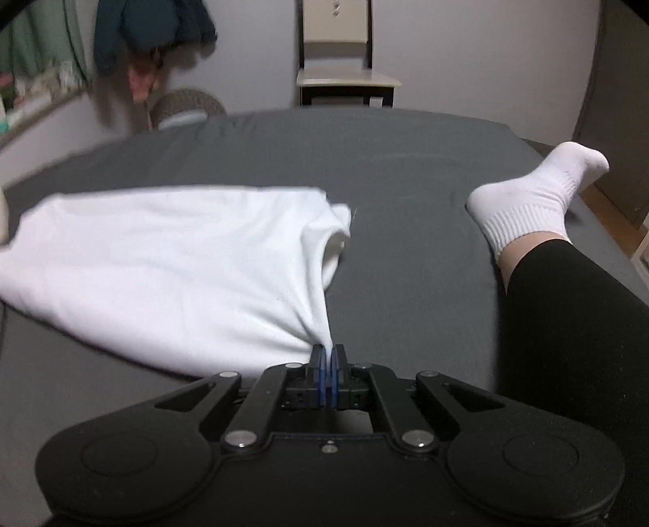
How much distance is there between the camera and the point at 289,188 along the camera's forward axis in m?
0.31

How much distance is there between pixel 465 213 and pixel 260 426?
29.5cm

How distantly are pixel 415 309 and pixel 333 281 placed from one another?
0.203 feet

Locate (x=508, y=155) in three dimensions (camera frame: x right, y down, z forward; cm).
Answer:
(30.4, -21.7, 41.7)

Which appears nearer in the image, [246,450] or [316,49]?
[246,450]

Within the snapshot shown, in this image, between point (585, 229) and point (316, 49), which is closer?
point (585, 229)

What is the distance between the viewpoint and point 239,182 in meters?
0.32

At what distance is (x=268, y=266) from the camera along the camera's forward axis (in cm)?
19.2

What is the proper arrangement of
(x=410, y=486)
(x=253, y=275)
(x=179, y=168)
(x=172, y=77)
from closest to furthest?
(x=410, y=486), (x=253, y=275), (x=179, y=168), (x=172, y=77)

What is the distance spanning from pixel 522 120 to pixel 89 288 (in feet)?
7.69

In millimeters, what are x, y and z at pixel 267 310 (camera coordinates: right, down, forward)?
(-34, 15, 162)

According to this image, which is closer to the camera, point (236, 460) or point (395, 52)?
point (236, 460)

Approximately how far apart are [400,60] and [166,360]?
175.6 centimetres

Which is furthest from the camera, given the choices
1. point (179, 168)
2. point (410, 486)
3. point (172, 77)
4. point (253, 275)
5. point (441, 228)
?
point (172, 77)

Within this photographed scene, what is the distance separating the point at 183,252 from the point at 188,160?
239mm

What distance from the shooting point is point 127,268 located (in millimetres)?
188

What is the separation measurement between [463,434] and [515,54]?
216.9 cm

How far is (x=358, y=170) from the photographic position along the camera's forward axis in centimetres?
33.5

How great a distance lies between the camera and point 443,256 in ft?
0.80

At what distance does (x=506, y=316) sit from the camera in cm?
20.4

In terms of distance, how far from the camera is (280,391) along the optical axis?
83 mm

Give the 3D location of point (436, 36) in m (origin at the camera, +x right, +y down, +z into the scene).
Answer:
(0.582, -1.350, 1.174)

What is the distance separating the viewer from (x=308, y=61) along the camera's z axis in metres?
1.24
